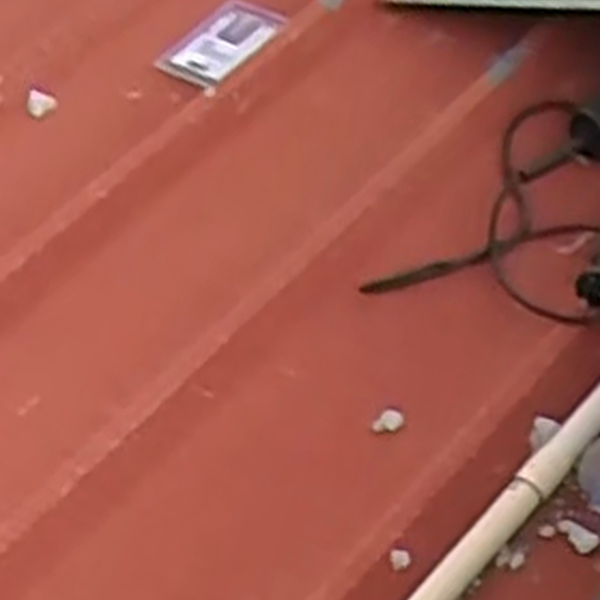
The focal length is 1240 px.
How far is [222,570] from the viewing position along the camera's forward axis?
3.244ft

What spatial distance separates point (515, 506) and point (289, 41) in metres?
0.654

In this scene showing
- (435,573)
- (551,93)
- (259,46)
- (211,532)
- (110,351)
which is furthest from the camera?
(259,46)

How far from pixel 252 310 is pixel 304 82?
36.3 cm

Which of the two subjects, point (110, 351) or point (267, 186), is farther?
point (267, 186)

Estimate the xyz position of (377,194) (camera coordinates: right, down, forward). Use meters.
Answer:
(0.076, -0.102, 1.216)

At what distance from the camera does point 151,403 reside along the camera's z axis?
1.079m

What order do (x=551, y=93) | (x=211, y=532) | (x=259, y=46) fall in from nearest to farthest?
(x=211, y=532), (x=551, y=93), (x=259, y=46)

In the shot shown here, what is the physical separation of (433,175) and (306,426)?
31.3cm

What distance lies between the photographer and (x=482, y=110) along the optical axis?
1.205 metres

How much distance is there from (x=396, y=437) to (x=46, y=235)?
0.421 meters

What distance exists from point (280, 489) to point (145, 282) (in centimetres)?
29.5

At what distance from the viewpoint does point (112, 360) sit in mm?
1126

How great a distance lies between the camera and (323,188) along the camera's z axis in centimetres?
135.3

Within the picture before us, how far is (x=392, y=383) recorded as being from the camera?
106.1cm

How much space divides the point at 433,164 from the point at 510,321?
8.94 inches

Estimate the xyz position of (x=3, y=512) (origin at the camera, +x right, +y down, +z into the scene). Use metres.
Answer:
(-0.245, 0.176, 1.031)

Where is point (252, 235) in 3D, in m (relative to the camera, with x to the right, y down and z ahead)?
(-0.047, -0.065, 1.273)

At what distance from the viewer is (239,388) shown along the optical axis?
1.080 m

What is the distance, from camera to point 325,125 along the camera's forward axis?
4.609 feet

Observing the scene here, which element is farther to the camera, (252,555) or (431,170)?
(431,170)

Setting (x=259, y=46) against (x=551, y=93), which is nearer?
(x=551, y=93)

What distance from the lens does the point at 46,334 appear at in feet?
3.792
